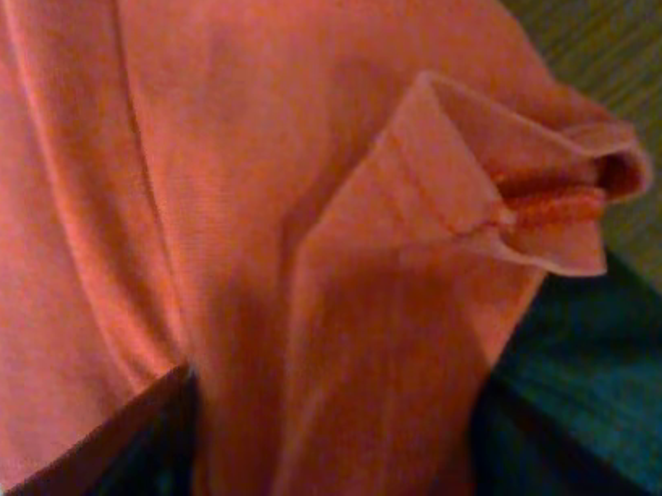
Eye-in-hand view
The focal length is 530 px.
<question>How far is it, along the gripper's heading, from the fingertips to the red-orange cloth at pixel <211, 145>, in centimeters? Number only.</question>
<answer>2.1</answer>
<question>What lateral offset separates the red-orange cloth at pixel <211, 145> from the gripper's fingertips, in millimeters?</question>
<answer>left by 22</answer>
